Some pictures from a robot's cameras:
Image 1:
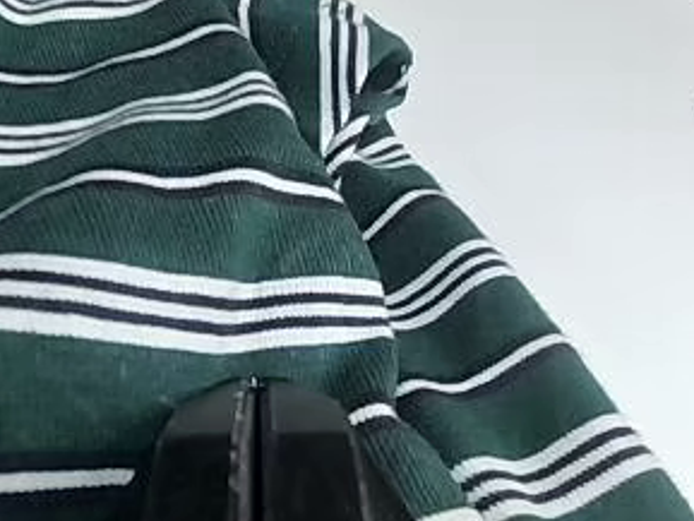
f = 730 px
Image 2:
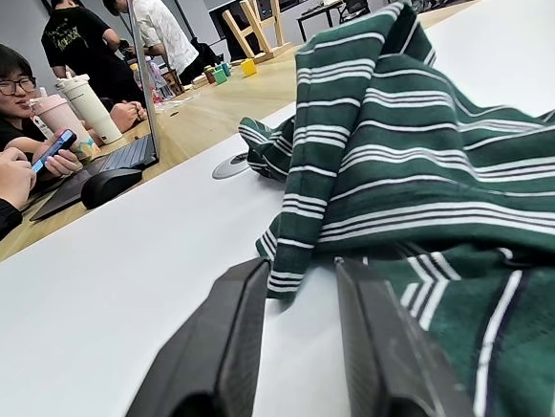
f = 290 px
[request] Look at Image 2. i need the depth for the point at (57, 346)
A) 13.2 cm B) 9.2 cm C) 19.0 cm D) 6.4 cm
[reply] C) 19.0 cm
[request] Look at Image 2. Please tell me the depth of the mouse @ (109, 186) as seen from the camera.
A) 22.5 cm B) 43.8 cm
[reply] B) 43.8 cm
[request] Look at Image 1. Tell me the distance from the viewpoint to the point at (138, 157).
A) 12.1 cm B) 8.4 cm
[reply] A) 12.1 cm
